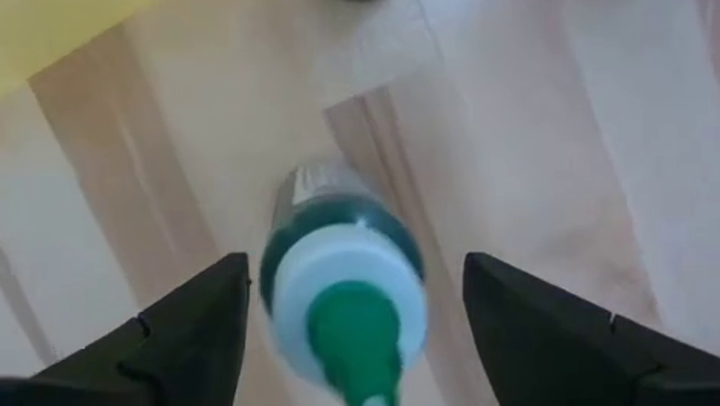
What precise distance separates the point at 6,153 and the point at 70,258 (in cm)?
4.3

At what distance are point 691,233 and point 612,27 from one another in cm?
8.2

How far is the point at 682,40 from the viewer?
0.184 meters

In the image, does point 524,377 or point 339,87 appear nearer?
point 524,377

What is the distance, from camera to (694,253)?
0.656 ft

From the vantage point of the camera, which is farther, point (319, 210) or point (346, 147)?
point (346, 147)

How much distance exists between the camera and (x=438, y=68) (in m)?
0.177

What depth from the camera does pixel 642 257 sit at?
0.198 m

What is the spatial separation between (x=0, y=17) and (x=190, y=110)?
0.070m

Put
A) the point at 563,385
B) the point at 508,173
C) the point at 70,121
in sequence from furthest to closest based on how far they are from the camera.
the point at 508,173, the point at 70,121, the point at 563,385

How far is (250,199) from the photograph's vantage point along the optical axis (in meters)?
0.175

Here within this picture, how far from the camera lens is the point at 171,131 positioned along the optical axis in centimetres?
16.7

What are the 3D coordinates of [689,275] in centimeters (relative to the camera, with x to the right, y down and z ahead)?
(12.3, 2.7, 20.1)

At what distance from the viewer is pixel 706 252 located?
0.200 metres

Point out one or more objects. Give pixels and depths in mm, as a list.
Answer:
- green-capped food-coloring bottle (344, 301): 80 mm

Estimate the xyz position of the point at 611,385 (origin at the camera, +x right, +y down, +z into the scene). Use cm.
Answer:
(3.0, 2.2, 6.5)

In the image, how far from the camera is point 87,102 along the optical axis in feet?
0.530

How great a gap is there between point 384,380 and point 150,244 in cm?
13.0
